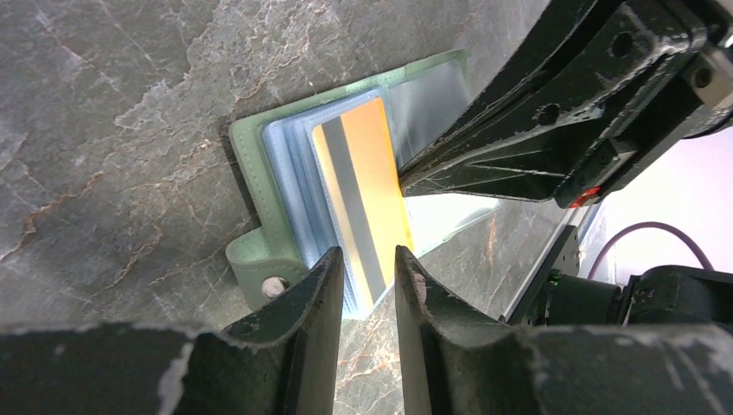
the camera and the point at (231, 212) less than 9 centimetres apart? Yes or no?
=> no
Determine whether the point at (272, 251) is positioned at a distance of less than 20 centimetres from the camera. Yes or no?
=> yes
Please compare the point at (615, 316) and the point at (104, 80) and say which is nearer to the camera.
=> the point at (104, 80)
From where this photo was taken, how far away is the point at (697, 169)? No need to be exact.
=> 51 centimetres
